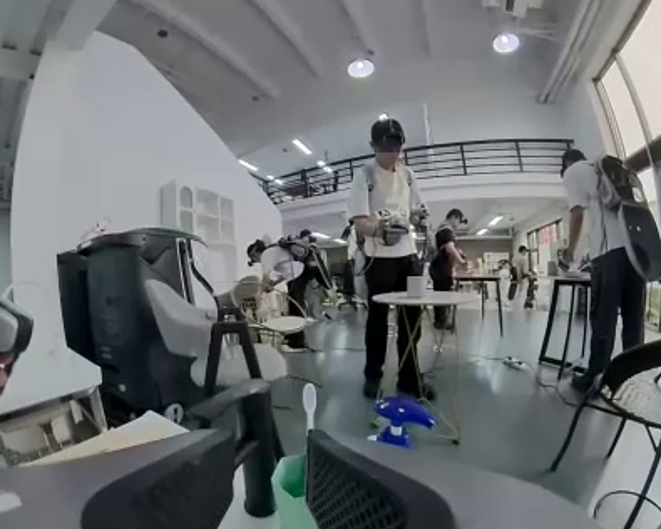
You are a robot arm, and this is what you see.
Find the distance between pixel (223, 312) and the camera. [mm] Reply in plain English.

That's 1119 mm.

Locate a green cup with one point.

(290, 499)

